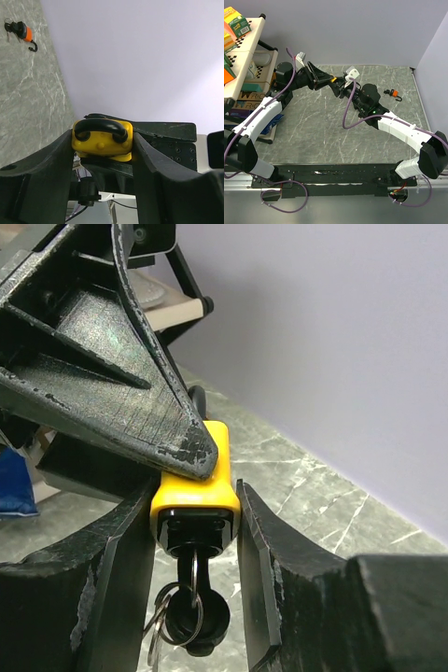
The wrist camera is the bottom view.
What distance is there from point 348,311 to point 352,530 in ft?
1.053

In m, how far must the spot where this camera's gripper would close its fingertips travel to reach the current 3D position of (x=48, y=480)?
0.071

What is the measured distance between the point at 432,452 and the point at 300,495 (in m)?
0.200

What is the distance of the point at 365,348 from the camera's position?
52.8cm

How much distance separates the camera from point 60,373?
12.0cm

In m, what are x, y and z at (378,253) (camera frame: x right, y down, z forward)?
(0.193, -0.243, 0.460)

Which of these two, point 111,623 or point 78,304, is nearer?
point 111,623

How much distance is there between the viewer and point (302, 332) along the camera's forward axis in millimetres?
590

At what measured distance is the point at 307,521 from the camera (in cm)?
56.3

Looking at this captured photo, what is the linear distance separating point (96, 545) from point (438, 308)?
0.495m

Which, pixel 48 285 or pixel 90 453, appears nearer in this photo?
pixel 48 285

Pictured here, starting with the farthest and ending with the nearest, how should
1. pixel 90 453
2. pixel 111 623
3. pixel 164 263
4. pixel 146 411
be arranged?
pixel 164 263, pixel 90 453, pixel 146 411, pixel 111 623

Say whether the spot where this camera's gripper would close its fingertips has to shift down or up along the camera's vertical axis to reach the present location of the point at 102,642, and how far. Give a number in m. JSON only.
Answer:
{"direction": "down", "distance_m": 0.022}

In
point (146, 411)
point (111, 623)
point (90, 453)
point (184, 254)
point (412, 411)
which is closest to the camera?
point (111, 623)

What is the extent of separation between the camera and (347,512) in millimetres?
586

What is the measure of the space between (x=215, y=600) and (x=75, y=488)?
81mm

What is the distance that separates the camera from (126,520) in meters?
0.100

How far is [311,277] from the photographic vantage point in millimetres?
536

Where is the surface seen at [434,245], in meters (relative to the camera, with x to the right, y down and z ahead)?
(0.237, -0.228, 0.418)

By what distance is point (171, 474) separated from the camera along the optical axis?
124mm

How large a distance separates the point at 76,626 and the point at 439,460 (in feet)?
1.856

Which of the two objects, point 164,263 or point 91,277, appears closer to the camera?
point 91,277

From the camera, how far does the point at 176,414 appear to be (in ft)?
0.398

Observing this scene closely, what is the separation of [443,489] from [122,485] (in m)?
0.524

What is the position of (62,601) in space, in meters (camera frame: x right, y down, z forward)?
(-0.025, 0.023, 0.055)

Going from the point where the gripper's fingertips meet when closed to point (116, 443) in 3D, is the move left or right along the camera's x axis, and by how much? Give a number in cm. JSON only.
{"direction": "left", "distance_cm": 2.2}

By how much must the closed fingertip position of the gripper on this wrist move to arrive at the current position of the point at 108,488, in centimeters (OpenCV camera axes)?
(-3.8, 0.0, 0.5)
